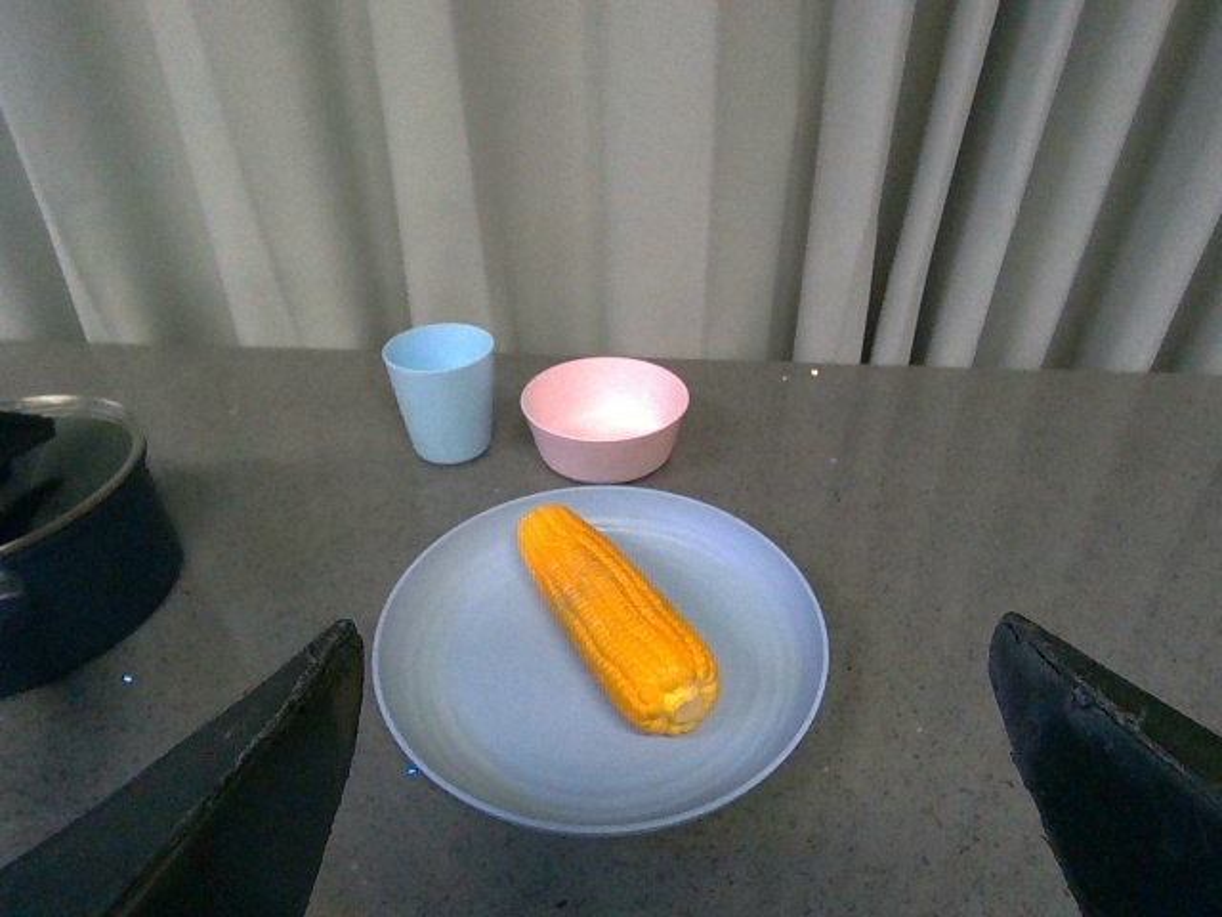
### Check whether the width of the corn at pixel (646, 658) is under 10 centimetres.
Yep.

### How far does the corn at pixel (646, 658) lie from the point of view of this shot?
34.0 centimetres.

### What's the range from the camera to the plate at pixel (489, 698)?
37.6 centimetres.

